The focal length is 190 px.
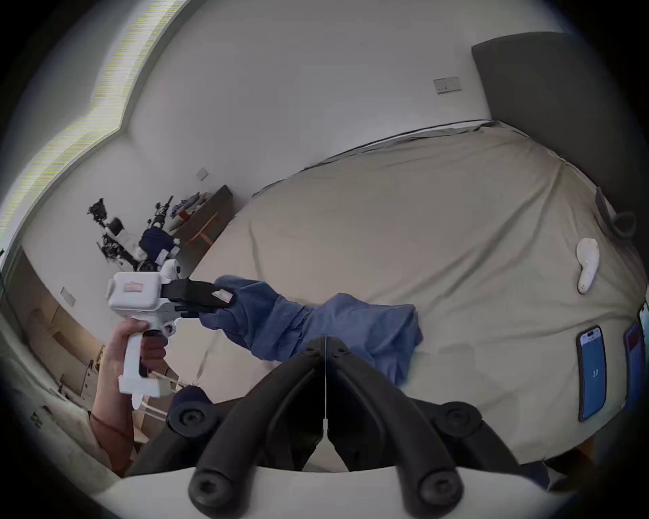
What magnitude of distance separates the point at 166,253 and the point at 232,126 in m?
1.13

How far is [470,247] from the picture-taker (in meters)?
0.32

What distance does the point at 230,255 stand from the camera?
88.4 centimetres

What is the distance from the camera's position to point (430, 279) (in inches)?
12.83

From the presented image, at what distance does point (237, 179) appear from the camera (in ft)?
5.22

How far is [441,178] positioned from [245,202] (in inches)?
69.92

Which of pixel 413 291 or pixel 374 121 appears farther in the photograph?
pixel 374 121

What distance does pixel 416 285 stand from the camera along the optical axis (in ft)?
1.10

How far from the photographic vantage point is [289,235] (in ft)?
2.33

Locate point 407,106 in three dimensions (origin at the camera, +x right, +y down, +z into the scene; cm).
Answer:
(51.3, -95.0, 86.4)

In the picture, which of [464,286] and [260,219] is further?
[260,219]

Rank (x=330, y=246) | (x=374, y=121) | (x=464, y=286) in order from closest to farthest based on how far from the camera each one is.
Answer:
(x=464, y=286) < (x=330, y=246) < (x=374, y=121)

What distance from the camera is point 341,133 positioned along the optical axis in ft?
3.69

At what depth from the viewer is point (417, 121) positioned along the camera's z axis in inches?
36.20

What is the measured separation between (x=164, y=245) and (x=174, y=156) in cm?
108.9

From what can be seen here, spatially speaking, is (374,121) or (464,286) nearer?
(464,286)

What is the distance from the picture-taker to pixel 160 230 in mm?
1132

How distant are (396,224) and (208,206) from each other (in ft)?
5.36

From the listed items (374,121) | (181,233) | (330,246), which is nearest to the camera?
(330,246)

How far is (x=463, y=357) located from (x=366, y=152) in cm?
110.7

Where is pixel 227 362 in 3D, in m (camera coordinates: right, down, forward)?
(-0.252, 0.266, 0.414)

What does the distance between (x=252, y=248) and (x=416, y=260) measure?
2.208 feet

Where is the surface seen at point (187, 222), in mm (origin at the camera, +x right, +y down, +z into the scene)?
(-1155, -319, 1333)
